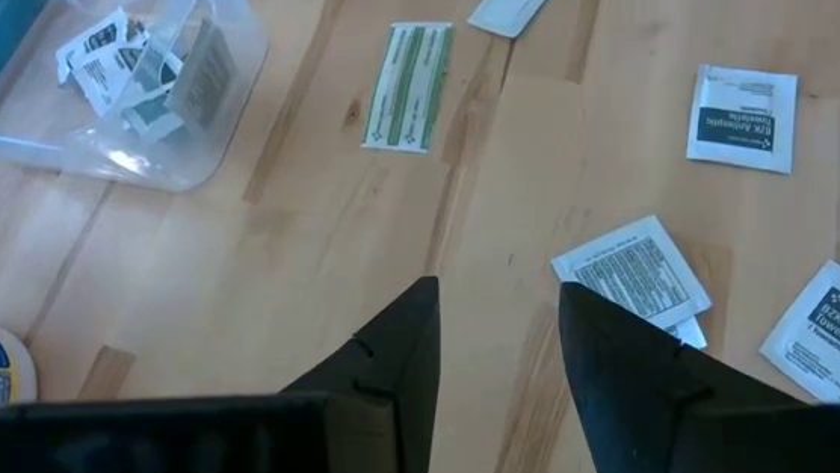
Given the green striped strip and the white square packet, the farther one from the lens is the green striped strip.
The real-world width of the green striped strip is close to 4.1 cm.
